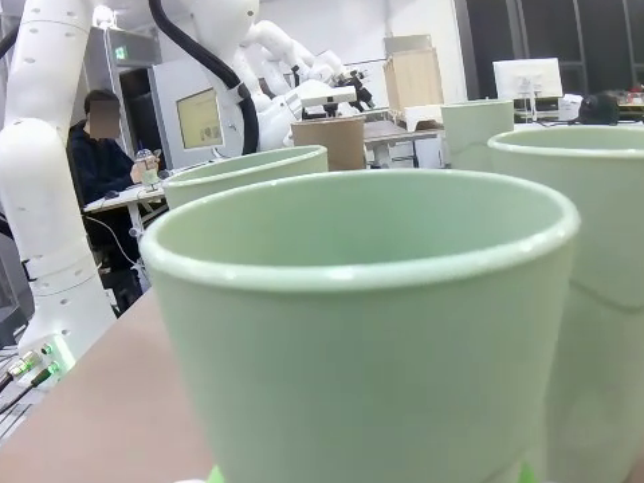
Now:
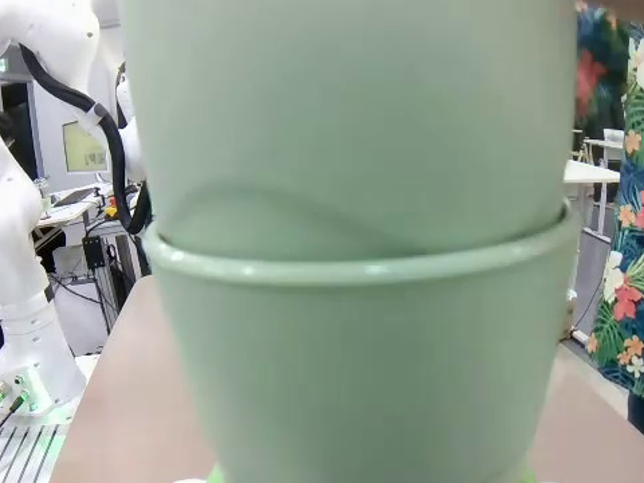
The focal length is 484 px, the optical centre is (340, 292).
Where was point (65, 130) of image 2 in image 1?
[179, 107]
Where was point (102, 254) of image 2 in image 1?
hidden
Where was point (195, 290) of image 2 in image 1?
moved
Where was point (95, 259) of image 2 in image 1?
hidden
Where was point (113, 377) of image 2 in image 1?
[116, 347]
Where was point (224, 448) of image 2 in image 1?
on the gripper
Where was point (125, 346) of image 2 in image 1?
[150, 309]
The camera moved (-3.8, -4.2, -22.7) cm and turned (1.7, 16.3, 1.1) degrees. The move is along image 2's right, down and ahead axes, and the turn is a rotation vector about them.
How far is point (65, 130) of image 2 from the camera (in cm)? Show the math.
In image 1: (179, 107)
Lens distortion: too large to triangulate
Depth by eye ≈ 299.6 cm
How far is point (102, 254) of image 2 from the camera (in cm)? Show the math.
In image 1: hidden, so can't triangulate
Depth by eye ≈ 231.0 cm
